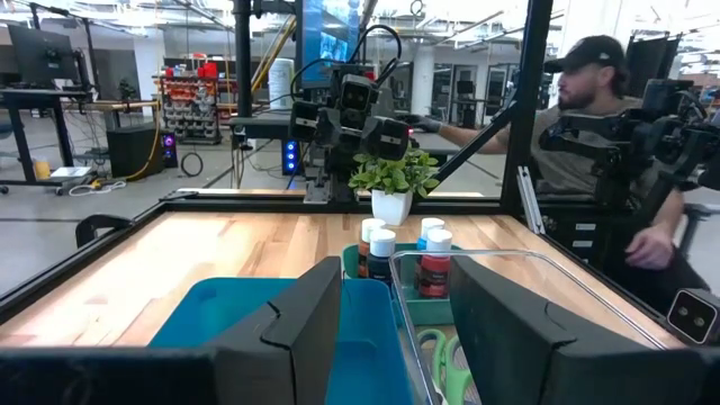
**Question:** Which one is more distant from the lens: the spot at (153, 27) or the spot at (641, 305)? Answer in a sentence.
**Answer:** Between the spot at (641, 305) and the spot at (153, 27), the one that lies farther from the camera is the spot at (153, 27).

**Question:** Please tell me the depth of the spot at (143, 73) as seen from the camera. No need to be exact. Answer in a sentence.
**Answer:** The spot at (143, 73) lies at roughly 486 cm from the camera.

**Question:** Guess how far the spot at (207, 23) is from the lens. No need to be exact. Answer in a sentence.
**Answer:** By my estimate, the spot at (207, 23) is 480 cm from the camera.

**Question:** Am I right that the spot at (37, 311) is closer to the camera than the spot at (334, 223), or not? (yes/no)
**Answer:** Yes.

